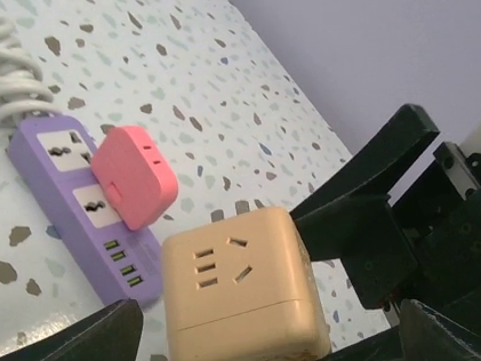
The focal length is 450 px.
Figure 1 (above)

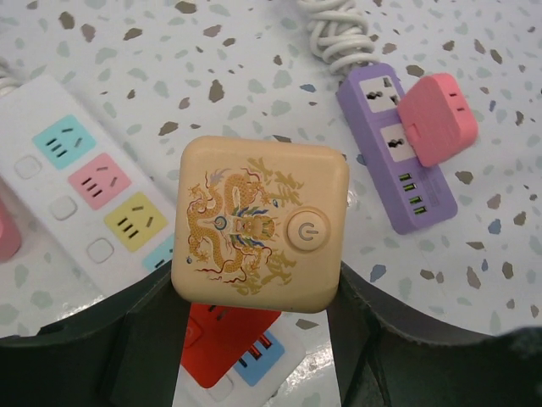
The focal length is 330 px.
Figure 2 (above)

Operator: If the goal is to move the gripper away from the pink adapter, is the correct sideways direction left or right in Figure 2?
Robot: left
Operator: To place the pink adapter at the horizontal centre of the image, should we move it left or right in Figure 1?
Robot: right
